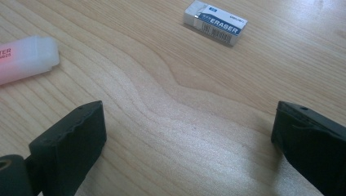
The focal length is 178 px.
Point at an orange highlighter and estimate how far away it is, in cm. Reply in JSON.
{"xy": [26, 57], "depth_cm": 10.5}
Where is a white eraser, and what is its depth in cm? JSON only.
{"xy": [214, 21], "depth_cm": 12.3}
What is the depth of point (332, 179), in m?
0.060
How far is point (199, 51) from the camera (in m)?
0.125
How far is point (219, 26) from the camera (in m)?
0.121
